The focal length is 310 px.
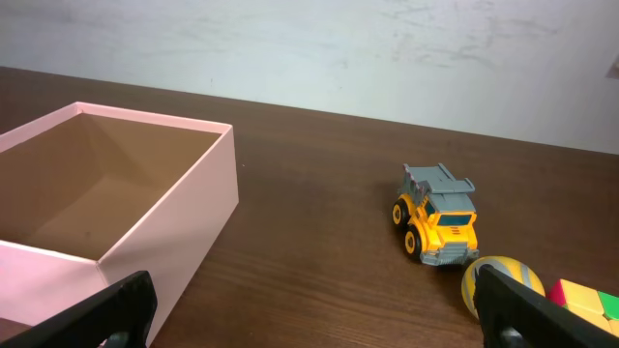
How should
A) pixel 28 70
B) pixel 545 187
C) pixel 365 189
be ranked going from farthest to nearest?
pixel 28 70 > pixel 545 187 > pixel 365 189

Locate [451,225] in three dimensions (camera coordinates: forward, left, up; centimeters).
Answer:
(29.1, -13.5, -4.9)

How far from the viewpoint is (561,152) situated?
54.1cm

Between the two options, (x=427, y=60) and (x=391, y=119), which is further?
(x=391, y=119)

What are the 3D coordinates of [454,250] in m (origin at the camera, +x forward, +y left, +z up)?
(0.285, -0.134, -0.071)

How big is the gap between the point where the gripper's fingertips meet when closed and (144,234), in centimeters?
15.5

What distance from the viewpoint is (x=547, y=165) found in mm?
499

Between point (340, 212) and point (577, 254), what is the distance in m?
0.261

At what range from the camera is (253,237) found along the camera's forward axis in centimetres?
33.4

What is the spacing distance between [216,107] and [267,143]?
176mm

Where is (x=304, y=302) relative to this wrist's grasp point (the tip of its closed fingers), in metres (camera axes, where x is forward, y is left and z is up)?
(0.179, 0.002, -0.078)

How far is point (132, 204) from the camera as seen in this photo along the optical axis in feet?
1.200

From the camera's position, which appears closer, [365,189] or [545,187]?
[365,189]

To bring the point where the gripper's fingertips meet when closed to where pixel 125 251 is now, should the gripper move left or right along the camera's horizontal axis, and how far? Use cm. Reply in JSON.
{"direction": "left", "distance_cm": 11.1}

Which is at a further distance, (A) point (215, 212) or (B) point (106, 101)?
(B) point (106, 101)

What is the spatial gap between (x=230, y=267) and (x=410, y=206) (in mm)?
192

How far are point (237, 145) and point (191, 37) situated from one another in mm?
273

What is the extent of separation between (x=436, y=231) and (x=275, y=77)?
44.2 centimetres

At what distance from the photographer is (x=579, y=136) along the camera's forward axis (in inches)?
21.40

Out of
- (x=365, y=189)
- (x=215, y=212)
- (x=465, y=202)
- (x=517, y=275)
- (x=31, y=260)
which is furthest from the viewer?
(x=365, y=189)

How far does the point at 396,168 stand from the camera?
464 millimetres

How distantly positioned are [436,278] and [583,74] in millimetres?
450

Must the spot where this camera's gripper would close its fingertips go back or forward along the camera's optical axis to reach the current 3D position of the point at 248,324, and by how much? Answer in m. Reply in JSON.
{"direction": "forward", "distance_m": 0.159}

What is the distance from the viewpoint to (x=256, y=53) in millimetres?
595

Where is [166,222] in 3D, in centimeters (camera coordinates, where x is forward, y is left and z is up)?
(23.2, 10.4, -3.7)

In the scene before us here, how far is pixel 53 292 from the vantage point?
0.649 feet

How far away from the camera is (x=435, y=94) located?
1.840 ft
